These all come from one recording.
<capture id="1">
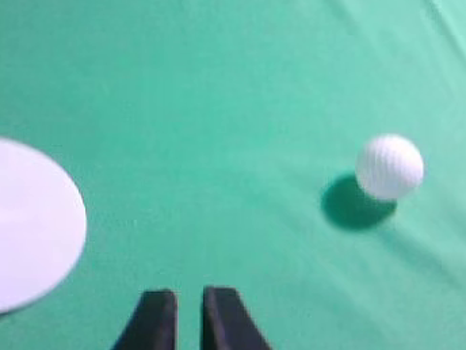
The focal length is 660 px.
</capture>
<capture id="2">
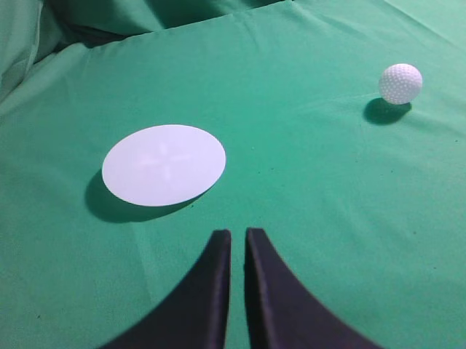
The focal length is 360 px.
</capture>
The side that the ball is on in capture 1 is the right.
